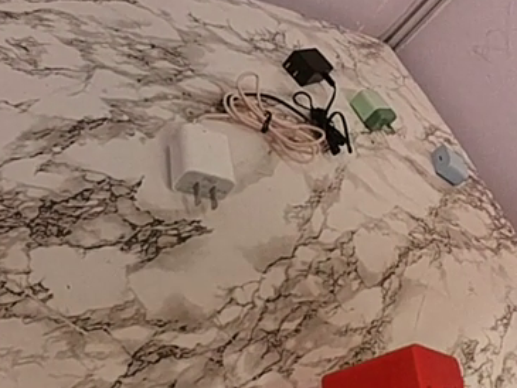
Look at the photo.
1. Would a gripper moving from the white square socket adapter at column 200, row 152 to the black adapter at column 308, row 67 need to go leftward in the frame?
No.
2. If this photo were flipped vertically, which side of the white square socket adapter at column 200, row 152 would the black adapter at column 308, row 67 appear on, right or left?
Right.
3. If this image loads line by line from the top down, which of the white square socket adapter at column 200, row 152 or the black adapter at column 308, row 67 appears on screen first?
The black adapter.
